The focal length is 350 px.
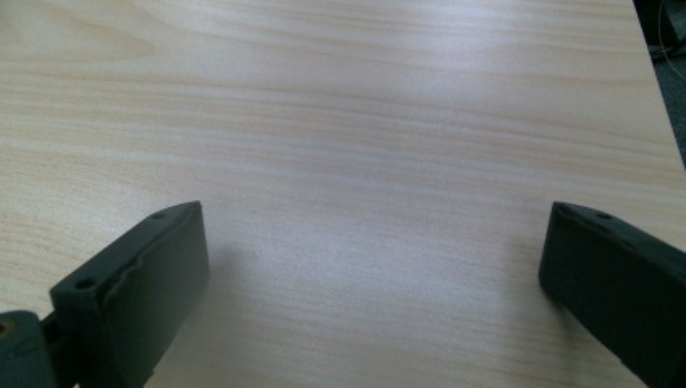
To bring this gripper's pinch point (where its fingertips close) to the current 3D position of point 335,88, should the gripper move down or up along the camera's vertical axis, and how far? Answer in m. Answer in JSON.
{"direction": "up", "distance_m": 0.046}

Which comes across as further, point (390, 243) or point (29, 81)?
point (29, 81)

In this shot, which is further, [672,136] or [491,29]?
[491,29]

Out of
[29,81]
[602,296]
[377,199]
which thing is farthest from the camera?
[29,81]

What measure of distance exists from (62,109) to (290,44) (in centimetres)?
8.8

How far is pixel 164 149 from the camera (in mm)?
120

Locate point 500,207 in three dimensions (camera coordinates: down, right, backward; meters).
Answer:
(0.004, 0.050, -0.111)

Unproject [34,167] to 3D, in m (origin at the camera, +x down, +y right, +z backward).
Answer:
(-0.009, -0.103, -0.117)

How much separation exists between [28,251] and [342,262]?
94mm

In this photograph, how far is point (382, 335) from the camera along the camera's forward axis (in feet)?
0.309

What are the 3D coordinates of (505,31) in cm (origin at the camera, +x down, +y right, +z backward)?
(-6.8, 6.9, -14.7)

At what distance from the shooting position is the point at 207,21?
149mm

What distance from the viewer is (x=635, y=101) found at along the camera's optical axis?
0.131 meters

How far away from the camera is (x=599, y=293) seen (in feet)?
0.231

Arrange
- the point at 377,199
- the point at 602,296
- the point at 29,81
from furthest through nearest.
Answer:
the point at 29,81 → the point at 377,199 → the point at 602,296

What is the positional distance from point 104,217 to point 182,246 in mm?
54

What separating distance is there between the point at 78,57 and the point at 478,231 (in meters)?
0.165

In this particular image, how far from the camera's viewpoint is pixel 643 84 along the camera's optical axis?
135mm

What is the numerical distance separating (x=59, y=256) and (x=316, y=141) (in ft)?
0.281

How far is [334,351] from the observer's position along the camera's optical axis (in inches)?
3.64

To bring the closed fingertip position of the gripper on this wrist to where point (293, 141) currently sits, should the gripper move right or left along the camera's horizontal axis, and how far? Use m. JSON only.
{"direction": "left", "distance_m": 0.026}

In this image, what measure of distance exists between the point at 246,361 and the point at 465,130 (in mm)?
101

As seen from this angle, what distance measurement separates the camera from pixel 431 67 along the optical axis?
0.453 feet

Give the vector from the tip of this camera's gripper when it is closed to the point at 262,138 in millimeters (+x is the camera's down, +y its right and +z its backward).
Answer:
(-26, -37, -10)

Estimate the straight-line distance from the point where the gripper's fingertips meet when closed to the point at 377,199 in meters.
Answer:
0.005

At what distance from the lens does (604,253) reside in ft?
0.225

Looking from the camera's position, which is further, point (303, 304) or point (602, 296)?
point (303, 304)
